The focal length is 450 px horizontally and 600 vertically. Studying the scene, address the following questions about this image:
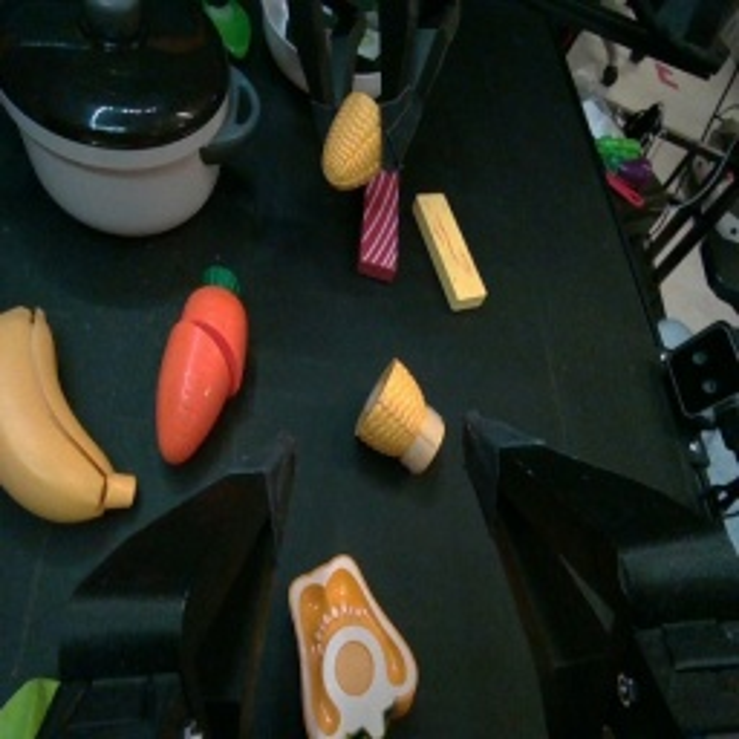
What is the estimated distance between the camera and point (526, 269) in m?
0.34

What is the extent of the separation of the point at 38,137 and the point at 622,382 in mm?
369

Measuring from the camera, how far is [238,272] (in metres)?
0.27

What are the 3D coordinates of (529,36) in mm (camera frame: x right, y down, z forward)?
(176, -280, 496)

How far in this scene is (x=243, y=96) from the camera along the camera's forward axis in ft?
0.90

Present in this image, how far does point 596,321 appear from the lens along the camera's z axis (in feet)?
1.12

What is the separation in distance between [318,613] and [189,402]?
91 millimetres

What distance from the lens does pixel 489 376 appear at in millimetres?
292

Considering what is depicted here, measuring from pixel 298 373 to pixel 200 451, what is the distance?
61 millimetres

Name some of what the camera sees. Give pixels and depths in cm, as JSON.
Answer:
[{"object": "carrot", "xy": [197, 368], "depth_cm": 20.8}]

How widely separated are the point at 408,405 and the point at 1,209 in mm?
235

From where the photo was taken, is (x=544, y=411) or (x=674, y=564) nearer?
(x=674, y=564)

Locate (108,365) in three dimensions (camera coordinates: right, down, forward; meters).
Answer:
(-0.133, -0.003, 0.227)

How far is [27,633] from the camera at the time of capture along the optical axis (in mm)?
177

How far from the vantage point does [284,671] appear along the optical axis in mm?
198

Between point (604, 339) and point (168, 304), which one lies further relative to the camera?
point (604, 339)

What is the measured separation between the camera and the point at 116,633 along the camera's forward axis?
0.225 feet
